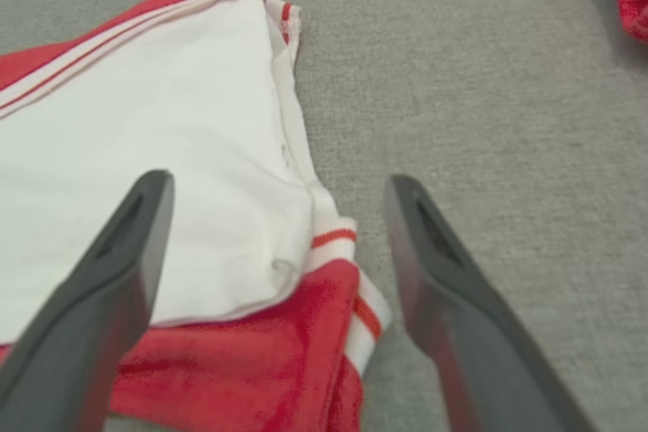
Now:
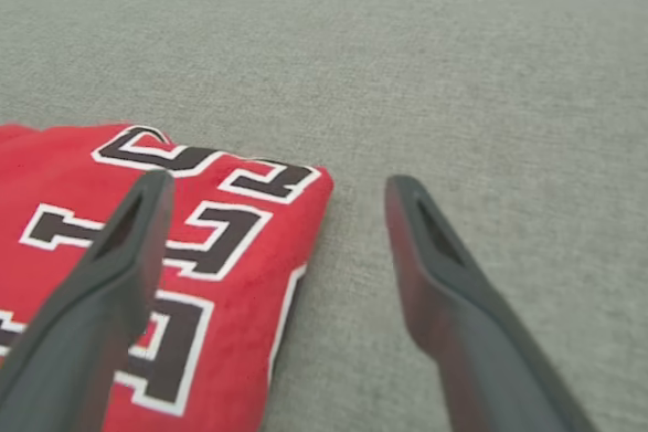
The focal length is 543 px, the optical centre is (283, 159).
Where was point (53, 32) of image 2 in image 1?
out of view
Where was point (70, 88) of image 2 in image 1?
out of view
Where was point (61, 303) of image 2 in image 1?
on the gripper
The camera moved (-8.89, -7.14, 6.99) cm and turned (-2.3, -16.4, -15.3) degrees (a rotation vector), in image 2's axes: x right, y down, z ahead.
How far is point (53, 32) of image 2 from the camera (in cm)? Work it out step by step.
Match in image 1: out of view, so can't triangulate
Depth by eye ≈ 35.6 cm
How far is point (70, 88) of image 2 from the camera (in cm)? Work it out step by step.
Match in image 1: out of view, so can't triangulate
Depth by eye ≈ 29.1 cm
